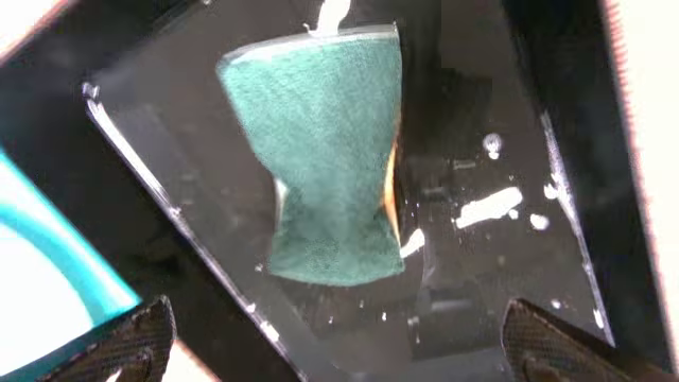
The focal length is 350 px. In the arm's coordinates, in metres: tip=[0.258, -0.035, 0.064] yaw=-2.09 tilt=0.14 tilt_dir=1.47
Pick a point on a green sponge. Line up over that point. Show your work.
Green sponge: pixel (312, 86)
Spot straight below the gripper: (350, 232)
Gap right in the picture: about -0.013 m
Gap up in the picture: about 0.053 m
Picture right, in the arm's axes = (cos(yaw), sin(yaw)) = (cos(-2.09), sin(-2.09)) = (-0.496, -0.868)
Picture up, in the arm's axes = (-sin(yaw), cos(yaw)) = (0.868, -0.496)
Move = gap right * picture right + gap up * picture up = -0.013 * (-0.496, -0.868) + 0.053 * (0.868, -0.496) = (0.052, -0.015) m
Target = tip + move = (0.258, -0.035) + (0.052, -0.015) = (0.310, -0.050) m
Length of the move = sqrt(0.052^2 + (-0.015)^2) = 0.054 m
Lined up already (within 0.02 m)? 0.054 >= 0.02, so no
